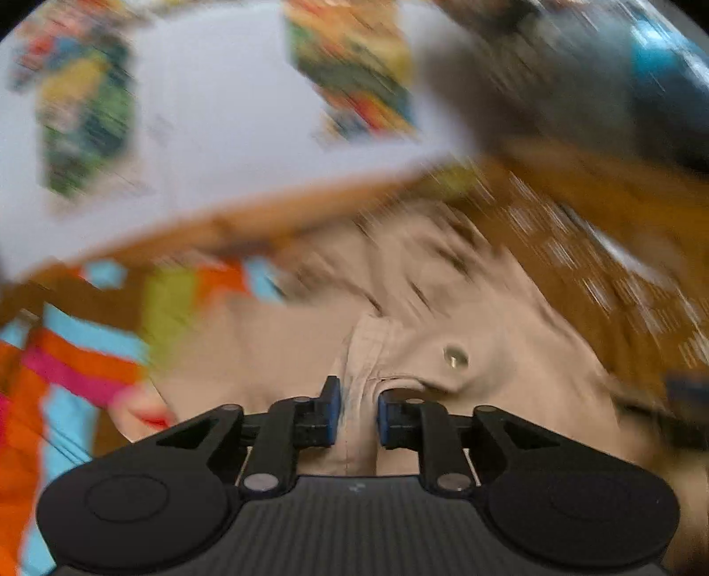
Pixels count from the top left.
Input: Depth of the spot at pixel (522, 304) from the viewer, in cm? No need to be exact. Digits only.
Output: 39
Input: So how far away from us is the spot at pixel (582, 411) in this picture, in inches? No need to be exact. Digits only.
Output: 10
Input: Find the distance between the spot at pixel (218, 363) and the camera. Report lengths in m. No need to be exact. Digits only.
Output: 0.38
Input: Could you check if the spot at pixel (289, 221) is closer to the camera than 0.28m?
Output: Nope
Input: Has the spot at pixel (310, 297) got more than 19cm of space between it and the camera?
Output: Yep
